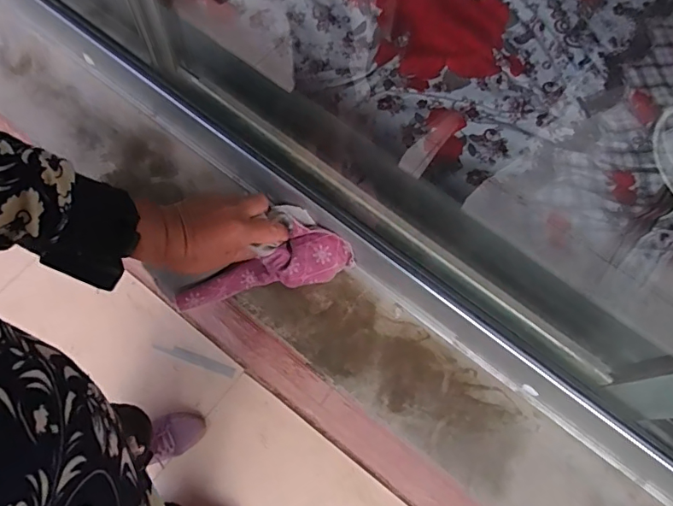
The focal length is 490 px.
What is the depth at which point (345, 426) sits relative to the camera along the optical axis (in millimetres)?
1197

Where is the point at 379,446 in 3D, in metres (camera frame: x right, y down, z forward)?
(0.103, 0.463, 1.179)

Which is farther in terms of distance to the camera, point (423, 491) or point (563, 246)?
point (423, 491)

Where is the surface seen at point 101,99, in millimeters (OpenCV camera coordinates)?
(-292, -190, 612)

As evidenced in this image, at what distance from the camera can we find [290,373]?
1.228m

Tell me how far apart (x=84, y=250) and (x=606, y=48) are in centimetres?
104.1

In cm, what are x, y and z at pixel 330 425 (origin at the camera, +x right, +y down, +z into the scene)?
(-1.6, 41.9, 120.1)

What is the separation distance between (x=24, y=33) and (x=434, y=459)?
0.721 metres

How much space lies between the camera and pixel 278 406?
1215 mm

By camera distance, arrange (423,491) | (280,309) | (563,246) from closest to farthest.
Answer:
1. (280,309)
2. (563,246)
3. (423,491)

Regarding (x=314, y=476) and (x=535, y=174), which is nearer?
(x=535, y=174)

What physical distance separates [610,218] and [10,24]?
0.954m

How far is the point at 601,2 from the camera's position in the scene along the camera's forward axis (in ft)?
3.464

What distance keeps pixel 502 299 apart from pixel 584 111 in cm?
62.4

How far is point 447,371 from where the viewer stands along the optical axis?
0.525 m

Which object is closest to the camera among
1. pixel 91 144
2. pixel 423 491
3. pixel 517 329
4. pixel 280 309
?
pixel 517 329

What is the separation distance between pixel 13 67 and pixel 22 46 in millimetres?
34

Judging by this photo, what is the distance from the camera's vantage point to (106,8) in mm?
664

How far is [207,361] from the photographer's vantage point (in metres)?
1.242

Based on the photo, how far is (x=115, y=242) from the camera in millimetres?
439

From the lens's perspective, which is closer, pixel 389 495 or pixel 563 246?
pixel 563 246

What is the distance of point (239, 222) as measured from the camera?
0.485 metres

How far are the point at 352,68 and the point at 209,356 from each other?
77.2 cm
